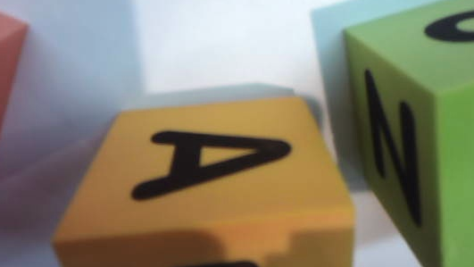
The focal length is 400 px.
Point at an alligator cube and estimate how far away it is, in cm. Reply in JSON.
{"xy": [212, 213], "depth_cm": 7.0}
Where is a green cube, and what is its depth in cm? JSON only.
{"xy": [461, 143], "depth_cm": 6.9}
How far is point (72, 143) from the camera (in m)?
0.111
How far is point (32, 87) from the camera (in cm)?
10.3
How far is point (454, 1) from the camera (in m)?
0.105
